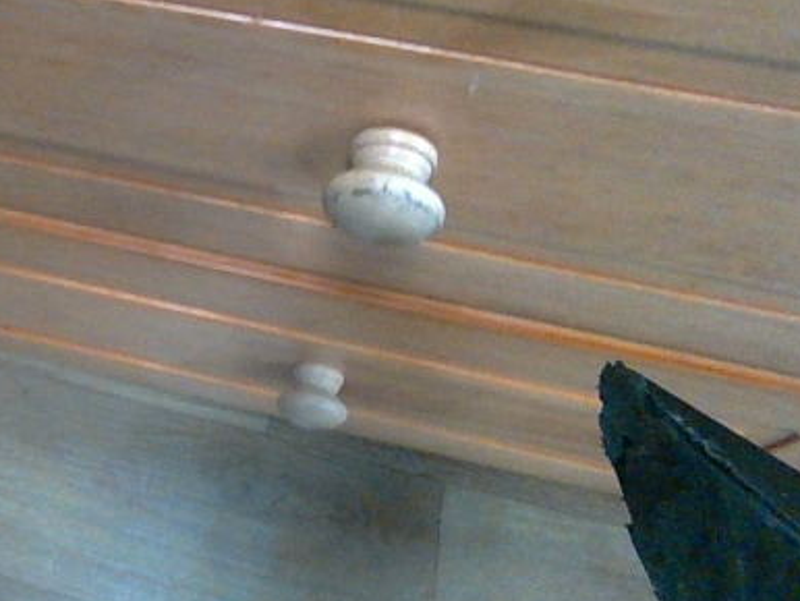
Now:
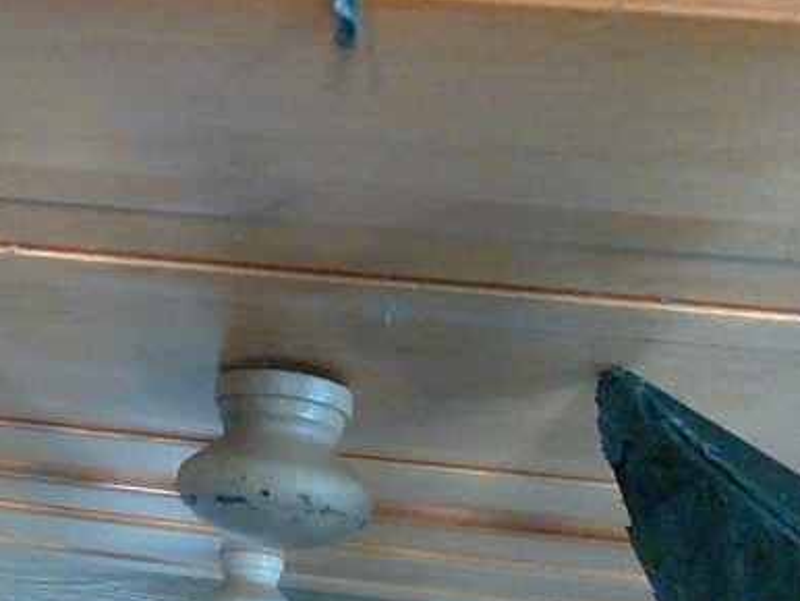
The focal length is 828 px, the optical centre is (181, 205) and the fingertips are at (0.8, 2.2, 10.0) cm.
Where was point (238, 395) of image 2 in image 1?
[367, 144]
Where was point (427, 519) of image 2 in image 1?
[469, 319]
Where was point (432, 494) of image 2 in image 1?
[476, 285]
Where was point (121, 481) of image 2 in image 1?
[244, 267]
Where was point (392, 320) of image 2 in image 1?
[473, 90]
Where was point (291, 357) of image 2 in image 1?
[403, 120]
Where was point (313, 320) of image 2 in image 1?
[424, 88]
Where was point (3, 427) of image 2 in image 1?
[176, 194]
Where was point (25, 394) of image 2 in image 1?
[211, 160]
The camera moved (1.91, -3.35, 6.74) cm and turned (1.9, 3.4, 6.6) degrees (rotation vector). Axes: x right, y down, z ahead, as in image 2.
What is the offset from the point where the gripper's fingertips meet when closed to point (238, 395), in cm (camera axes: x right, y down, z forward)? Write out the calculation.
Match in image 1: (367, 144)
Lens distortion: small
Corrected for the turn = (367, 144) rotated by (-1.9, -3.4, -6.6) degrees = (309, 154)
Shift in y = 154 - 395 = -241 px
Pixels from centre = 154 - 205 = -51 px
Depth = (focal length * move down - pixels from centre * move ahead) / shift = (828 * (-3.35) - (-51) * 6.74) / (-241) = (-2773.8 - (-343.74)) / (-241) = -2430.06 / (-241) = 10.1 cm
Right of the camera = (x - centre x) * depth / focal length = (238 - 181) * 10.1 / 828 = 0.7 cm
Down from the camera = (y - centre y) * depth / focal length = (395 - 205) * 10.1 / 828 = 2.3 cm
From the fingertips = (right, down, depth) - fingertips = (0.7, 2.3, 10.1) - (0.8, 2.2, 10.0) = (-0.1, 0.1, 0.1) cm
Between the fingers? yes
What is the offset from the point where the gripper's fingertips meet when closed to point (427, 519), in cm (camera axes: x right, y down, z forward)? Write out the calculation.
Match in image 1: (469, 319)
Lens distortion: small
Corrected for the turn = (469, 319) rotated by (-1.9, -3.4, -6.6) degrees = (429, 314)
Shift in y = 314 - 519 = -205 px
Pixels from centre = 314 - 205 = 109 px
Depth = (focal length * move down - pixels from centre * move ahead) / shift = (828 * (-3.35) - 109 * 6.74) / (-205) = (-2773.8 - 734.66) / (-205) = -3508.46 / (-205) = 17.1 cm
Right of the camera = (x - centre x) * depth / focal length = (427 - 181) * 17.1 / 828 = 5.1 cm
Down from the camera = (y - centre y) * depth / focal length = (519 - 205) * 17.1 / 828 = 6.5 cm
From the fingertips = (right, down, depth) - fingertips = (5.1, 6.5, 17.1) - (0.8, 2.2, 10.0) = (4.3, 4.3, 7.1) cm
Between the fingers? no
